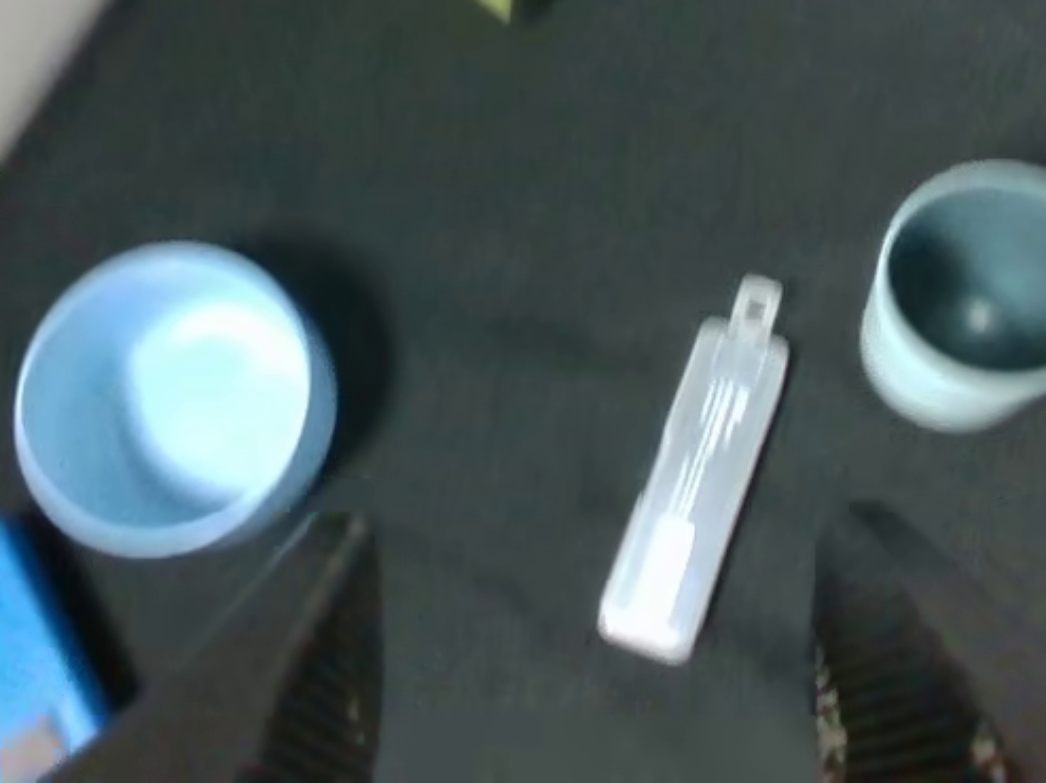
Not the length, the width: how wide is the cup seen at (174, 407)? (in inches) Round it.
5 inches
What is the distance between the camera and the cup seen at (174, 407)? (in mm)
517 millimetres
